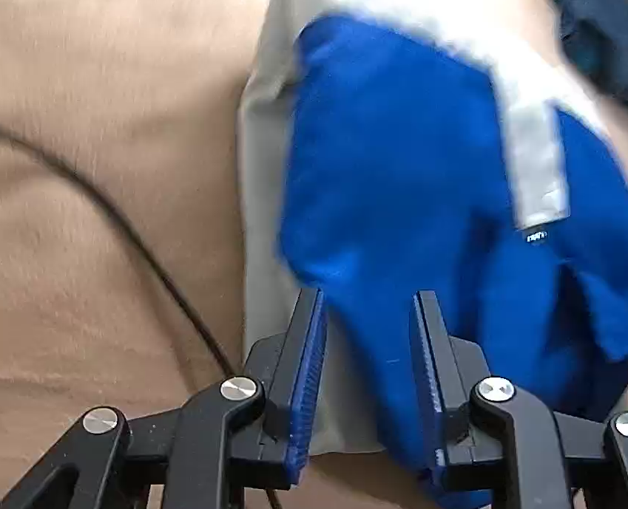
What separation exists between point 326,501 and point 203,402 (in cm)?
16.0

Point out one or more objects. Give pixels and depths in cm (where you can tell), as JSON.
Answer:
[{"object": "black cable", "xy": [83, 179]}, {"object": "folded garment", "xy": [439, 179]}, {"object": "tan blanket", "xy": [56, 29], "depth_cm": 19.0}]

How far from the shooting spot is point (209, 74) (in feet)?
0.756

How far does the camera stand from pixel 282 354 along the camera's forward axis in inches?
3.66

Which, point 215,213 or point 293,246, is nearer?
point 293,246

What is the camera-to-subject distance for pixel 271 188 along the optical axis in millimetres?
203

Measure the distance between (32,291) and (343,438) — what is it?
0.484 ft

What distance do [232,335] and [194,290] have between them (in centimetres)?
2.7

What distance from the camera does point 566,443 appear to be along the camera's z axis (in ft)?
0.217

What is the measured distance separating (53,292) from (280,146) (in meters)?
0.124

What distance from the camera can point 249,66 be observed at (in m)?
0.241

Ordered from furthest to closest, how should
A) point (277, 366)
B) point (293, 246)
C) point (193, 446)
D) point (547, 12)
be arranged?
point (547, 12) → point (293, 246) → point (277, 366) → point (193, 446)

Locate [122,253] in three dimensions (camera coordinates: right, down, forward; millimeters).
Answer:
(-86, 2, 191)

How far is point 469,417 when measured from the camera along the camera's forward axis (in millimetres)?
75

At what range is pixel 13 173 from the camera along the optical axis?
0.175m

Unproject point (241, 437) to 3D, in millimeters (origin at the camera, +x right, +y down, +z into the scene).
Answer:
(-14, 33, 76)

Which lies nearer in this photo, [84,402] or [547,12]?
[84,402]

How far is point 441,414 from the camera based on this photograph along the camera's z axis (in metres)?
0.075
